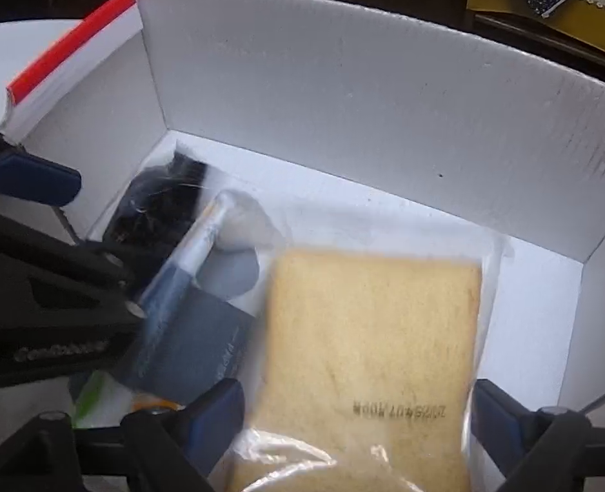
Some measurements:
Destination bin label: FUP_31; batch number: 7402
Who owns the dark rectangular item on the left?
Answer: Can't tell from the photo.
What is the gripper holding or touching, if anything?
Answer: Its fingers straddle wrapped bread; contact is unclear.
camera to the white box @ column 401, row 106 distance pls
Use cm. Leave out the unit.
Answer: 21.9
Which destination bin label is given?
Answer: FUP_31
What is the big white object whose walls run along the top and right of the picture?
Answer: It is an open white box with several items inside.
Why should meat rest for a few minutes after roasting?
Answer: Resting helps the meat keep more of its juices when it is cut.
